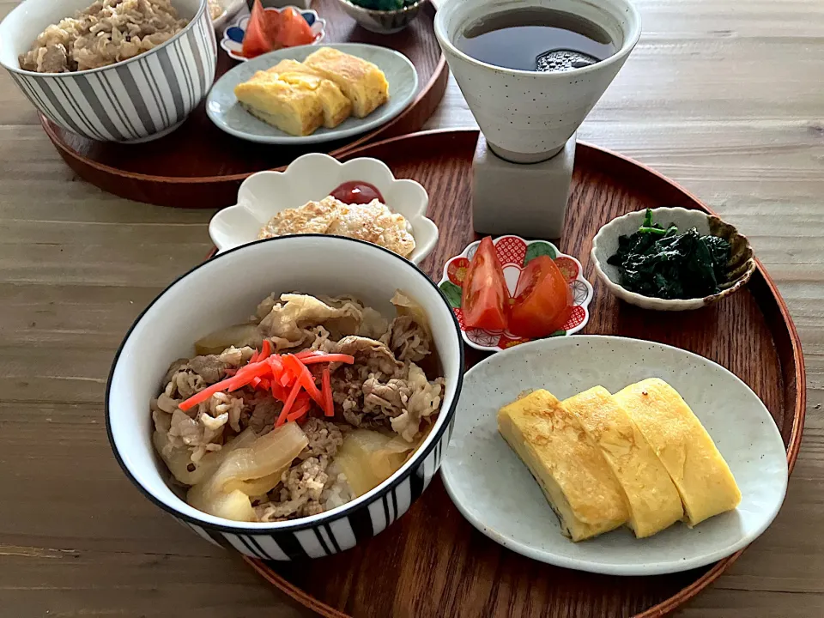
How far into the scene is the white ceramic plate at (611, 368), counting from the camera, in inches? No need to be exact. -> 20
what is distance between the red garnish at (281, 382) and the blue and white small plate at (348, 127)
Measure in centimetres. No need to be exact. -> 28
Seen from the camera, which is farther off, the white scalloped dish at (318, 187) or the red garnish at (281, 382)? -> white scalloped dish
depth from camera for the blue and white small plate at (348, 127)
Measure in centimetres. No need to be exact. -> 66
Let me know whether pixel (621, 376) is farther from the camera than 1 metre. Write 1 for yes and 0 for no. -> 0
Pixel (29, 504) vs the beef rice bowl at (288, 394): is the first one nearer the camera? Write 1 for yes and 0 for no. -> 0
